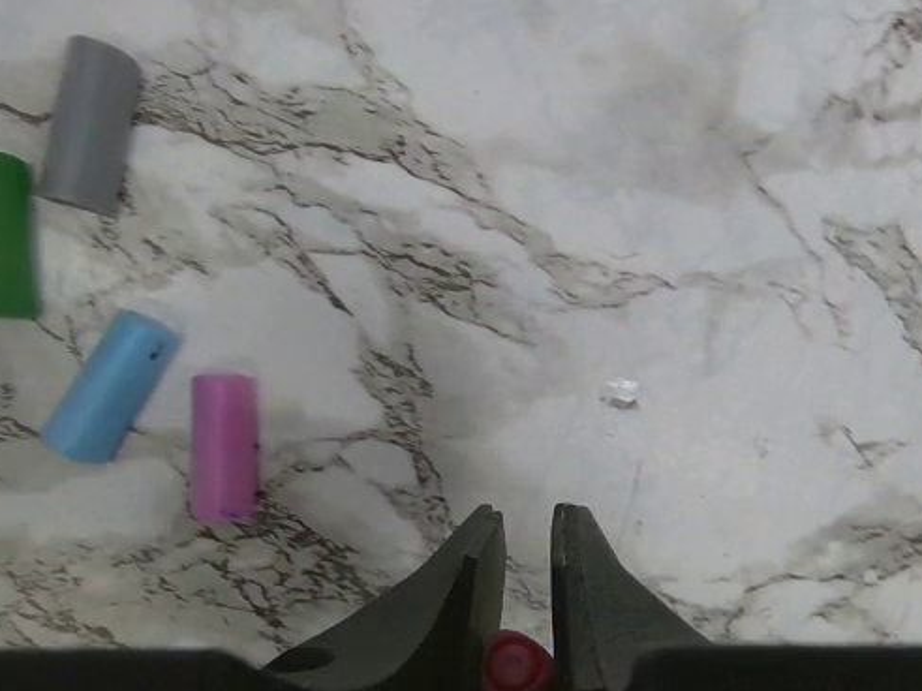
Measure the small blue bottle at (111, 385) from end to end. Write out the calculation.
Actual size ~ 3.1 cm
Edge pixels: (69, 457), (151, 320)
Size in the image = sqrt((151 - 69)**2 + (457 - 320)**2) = 160 px
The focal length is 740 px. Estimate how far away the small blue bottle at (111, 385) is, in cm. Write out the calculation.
Distance from the camera = focal length * actual size / size in the image = 740 * 3.1 / 160 = 14.3 cm
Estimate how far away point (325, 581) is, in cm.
17.3
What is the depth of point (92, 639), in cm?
15.5
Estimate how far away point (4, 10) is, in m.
0.136
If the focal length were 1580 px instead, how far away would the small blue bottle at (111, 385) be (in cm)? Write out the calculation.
Distance from the camera = focal length * actual size / size in the image = 1580 * 3.1 / 160 = 30.6 cm
